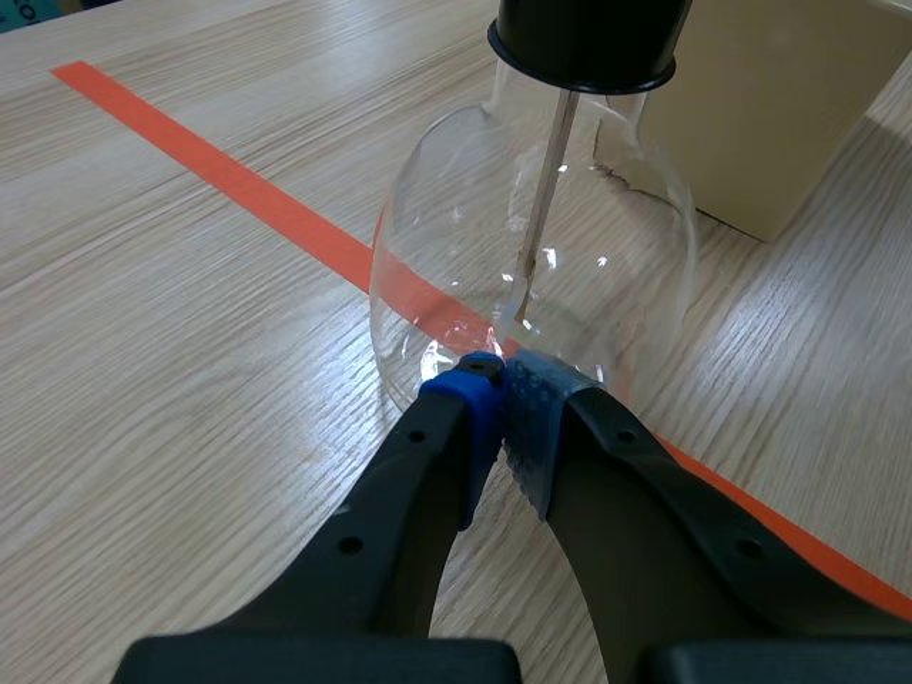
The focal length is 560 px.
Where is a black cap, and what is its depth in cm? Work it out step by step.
Pixel: (590, 46)
Edge pixels: (492, 47), (674, 47)
Span in pixels = 674 - 492 = 182 px
Physical span ≈ 3.6 cm
Depth = focal length · physical span / span in pixels = 560 · 3.6 / 182 = 11.1 cm
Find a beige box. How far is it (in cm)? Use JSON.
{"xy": [777, 79], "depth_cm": 22.1}
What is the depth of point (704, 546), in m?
0.067
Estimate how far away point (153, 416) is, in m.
0.185
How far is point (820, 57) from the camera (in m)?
0.209
